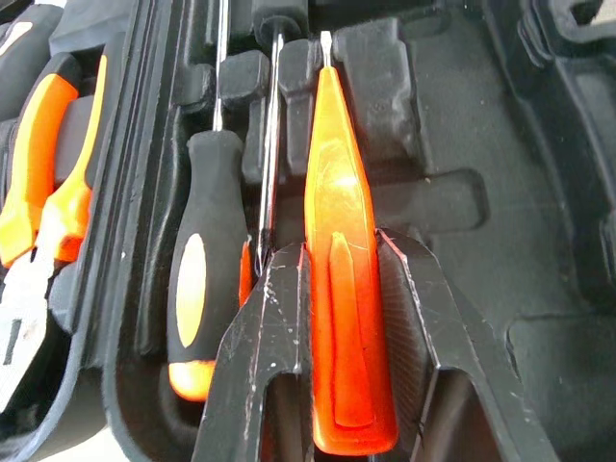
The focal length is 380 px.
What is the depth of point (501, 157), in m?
0.113
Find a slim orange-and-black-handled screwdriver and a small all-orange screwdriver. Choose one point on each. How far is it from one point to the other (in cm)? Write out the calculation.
Slim orange-and-black-handled screwdriver: pixel (196, 288), depth ≈ 10.3 cm
Small all-orange screwdriver: pixel (341, 288), depth ≈ 8.3 cm
Gap across the image ≈ 3.8 cm
Depth gap = 10.3 - 8.3 = 2.0 cm
Distance = √(gap across the image² + depth gap²) = √(3.8² + 2.0²) = 4.3 cm
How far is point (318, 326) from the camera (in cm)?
8.1
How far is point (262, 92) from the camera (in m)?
0.127
